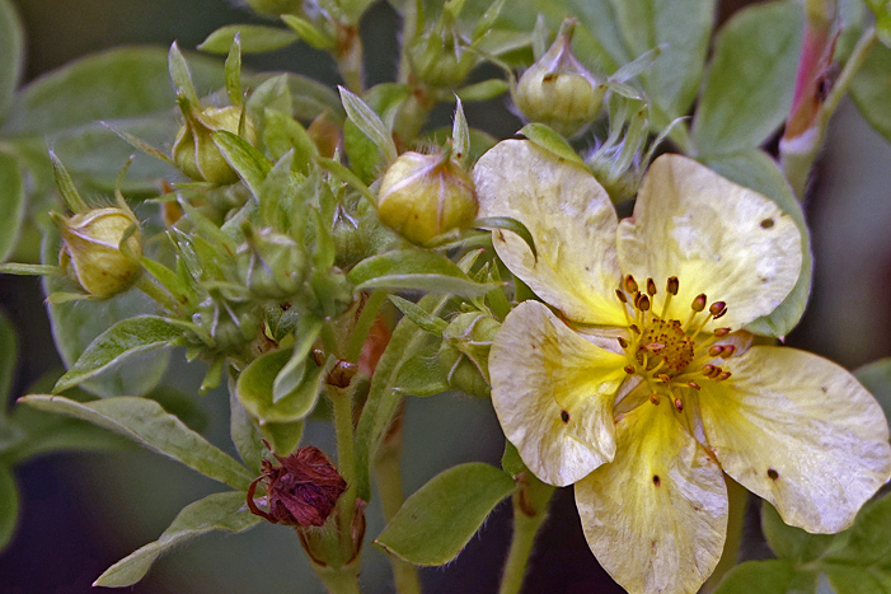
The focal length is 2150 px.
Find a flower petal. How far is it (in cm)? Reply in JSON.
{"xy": [655, 508], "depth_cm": 13.9}
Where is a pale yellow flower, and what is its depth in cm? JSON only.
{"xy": [665, 366], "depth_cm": 14.4}
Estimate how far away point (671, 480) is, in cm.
14.1
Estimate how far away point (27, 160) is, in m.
0.170
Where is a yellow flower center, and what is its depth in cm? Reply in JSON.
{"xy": [674, 336], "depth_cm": 14.4}
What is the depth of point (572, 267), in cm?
14.2
